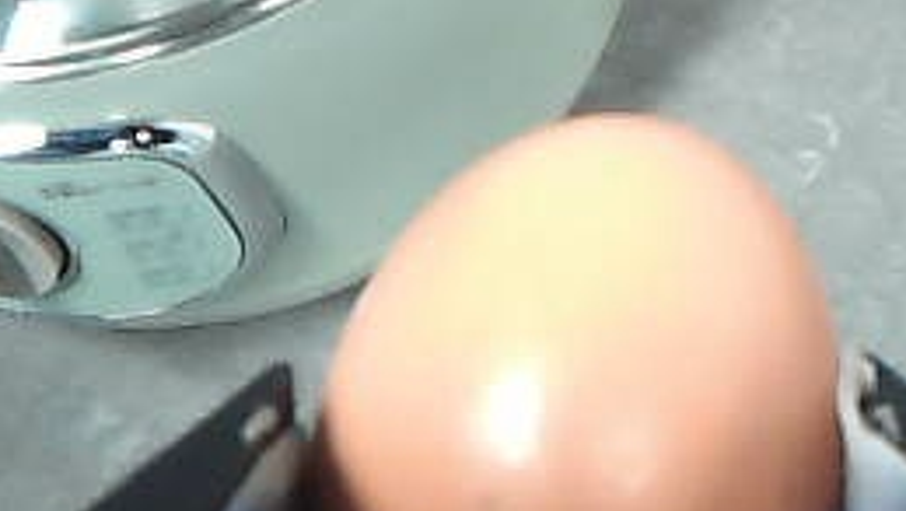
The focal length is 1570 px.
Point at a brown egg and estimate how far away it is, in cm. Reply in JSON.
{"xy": [582, 446], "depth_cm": 10.7}
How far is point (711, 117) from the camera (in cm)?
45.4
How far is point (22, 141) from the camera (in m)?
0.33
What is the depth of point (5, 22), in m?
0.47
